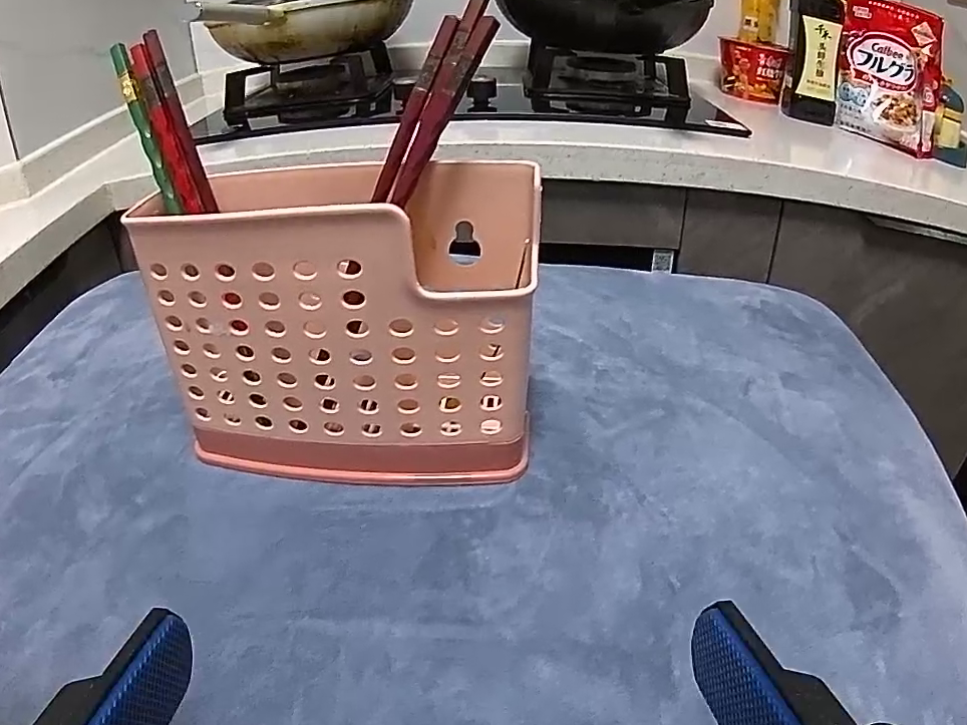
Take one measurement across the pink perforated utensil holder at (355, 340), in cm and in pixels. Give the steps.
Physical size ~ 15.8 cm
Opposite edges: (332, 165), (332, 479)
Apparent size = 479 - 165 = 314 px
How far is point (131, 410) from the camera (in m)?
0.37
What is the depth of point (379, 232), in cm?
22.8
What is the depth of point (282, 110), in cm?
75.5
